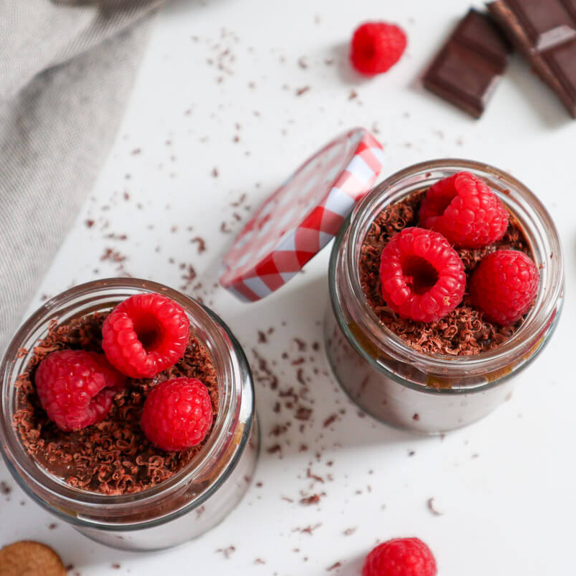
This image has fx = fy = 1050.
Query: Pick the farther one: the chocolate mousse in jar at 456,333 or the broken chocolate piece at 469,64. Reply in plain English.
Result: It would be the broken chocolate piece.
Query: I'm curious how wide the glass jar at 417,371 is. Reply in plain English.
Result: About 6.5cm across.
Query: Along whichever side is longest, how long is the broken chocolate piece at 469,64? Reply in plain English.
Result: It's about 3.4cm long.
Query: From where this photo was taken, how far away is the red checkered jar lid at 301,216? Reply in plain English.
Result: Its depth is about 32.1cm.
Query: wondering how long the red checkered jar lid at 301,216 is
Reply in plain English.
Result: I'd put the red checkered jar lid at 301,216 at 6.5cm.
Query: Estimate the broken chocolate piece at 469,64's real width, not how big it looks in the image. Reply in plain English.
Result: It's about 2.4cm across.
